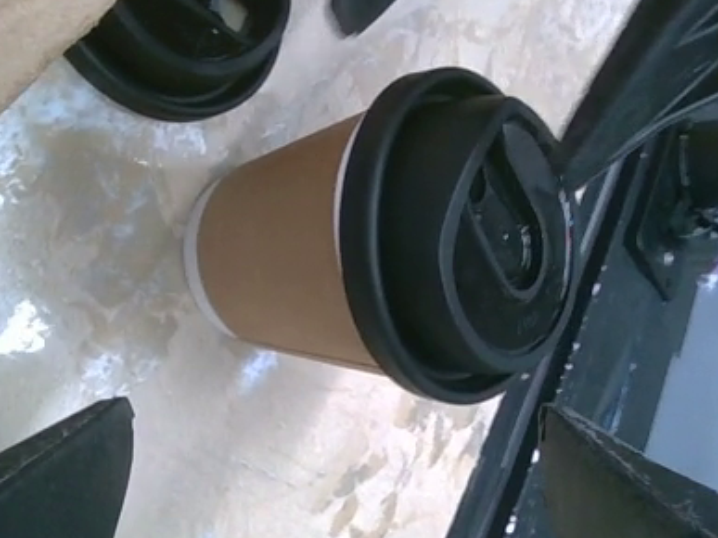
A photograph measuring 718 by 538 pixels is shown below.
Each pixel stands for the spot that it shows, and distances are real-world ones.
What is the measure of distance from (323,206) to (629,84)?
0.073 m

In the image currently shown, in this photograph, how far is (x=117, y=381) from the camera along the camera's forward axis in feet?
0.725

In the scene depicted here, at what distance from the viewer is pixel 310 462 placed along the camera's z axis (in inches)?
10.81

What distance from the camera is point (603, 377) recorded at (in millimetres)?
435

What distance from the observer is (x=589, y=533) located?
0.112m

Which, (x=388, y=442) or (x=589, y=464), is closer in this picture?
(x=589, y=464)

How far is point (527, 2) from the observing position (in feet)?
1.305

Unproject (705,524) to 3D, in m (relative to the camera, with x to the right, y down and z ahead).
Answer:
(0.042, 0.031, 0.084)

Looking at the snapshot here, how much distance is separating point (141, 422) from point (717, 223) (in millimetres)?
450

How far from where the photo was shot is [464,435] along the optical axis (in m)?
0.345

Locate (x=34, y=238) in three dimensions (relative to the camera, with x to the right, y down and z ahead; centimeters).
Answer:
(-9.2, -0.8, 20.5)

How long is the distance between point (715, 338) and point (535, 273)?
1.468 feet

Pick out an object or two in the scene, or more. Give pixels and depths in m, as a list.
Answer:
- takeout coffee (388,260): 0.164 m

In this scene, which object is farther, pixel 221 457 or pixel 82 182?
pixel 221 457

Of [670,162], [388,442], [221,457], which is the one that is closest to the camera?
[221,457]

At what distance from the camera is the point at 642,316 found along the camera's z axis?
0.473 m

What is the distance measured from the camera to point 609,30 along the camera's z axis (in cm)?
46.9

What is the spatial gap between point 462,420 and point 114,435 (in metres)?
0.233
